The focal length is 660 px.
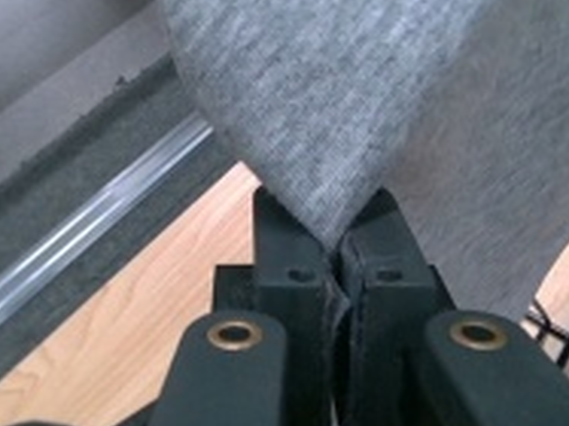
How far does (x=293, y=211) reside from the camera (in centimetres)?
9.6

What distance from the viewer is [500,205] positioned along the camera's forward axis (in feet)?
0.472

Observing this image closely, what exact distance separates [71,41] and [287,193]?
170.3 centimetres

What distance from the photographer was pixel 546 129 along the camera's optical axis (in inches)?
5.39

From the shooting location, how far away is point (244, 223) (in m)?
0.468

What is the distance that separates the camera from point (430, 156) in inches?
4.28

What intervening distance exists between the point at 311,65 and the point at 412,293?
0.033 meters

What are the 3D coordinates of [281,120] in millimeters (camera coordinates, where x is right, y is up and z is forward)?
(-1, 13, 92)

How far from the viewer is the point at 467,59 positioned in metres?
0.092

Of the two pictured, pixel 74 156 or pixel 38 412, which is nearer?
pixel 38 412

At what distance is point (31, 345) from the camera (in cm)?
112.7

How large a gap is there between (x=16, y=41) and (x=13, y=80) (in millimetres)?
166

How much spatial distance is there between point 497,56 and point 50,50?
1.703 metres

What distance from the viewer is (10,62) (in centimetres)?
162.7

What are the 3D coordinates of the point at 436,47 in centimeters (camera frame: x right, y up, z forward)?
(2.0, 2.2, 8.7)

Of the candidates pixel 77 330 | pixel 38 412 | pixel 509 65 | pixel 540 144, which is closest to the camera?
pixel 509 65

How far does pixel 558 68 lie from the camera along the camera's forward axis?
0.126 meters

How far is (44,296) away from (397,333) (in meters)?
1.199

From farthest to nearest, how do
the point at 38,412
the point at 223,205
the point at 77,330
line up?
1. the point at 223,205
2. the point at 77,330
3. the point at 38,412

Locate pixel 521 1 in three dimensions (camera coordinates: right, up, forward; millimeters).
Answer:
(35, 31, 97)

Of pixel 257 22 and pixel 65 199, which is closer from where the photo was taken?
pixel 257 22

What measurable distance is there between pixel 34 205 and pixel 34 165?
11.4 centimetres

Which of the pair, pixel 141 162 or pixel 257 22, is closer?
pixel 257 22
